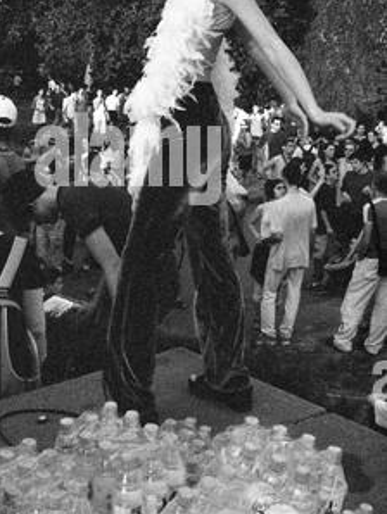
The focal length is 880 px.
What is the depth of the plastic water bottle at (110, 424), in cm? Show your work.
Endpoints: (110, 401), (108, 439)
Actual size ≈ 13.8 cm
Apparent size = √((110 − 108)² + (439 − 401)²) = 38 px
Distance from the camera = focal length × actual size / apparent size = 880 × 13.8 / 38 = 319.6 cm
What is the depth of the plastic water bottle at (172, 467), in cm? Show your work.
Endpoints: (166, 437), (177, 490)
Actual size ≈ 18.0 cm
Apparent size = √((177 − 166)² + (490 − 437)²) = 54 px
Distance from the camera = focal length × actual size / apparent size = 880 × 18.0 / 54 = 293.3 cm
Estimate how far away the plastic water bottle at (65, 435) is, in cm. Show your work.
Endpoints: (67, 415), (63, 451)
Actual size ≈ 12.5 cm
Apparent size = √((67 − 63)² + (451 − 415)²) = 36 px
Distance from the camera = focal length × actual size / apparent size = 880 × 12.5 / 36 = 305.6 cm
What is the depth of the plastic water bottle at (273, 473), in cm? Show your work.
Endpoints: (280, 448), (272, 492)
Actual size ≈ 14.4 cm
Apparent size = √((280 − 272)² + (492 − 448)²) = 45 px
Distance from the camera = focal length × actual size / apparent size = 880 × 14.4 / 45 = 281.6 cm
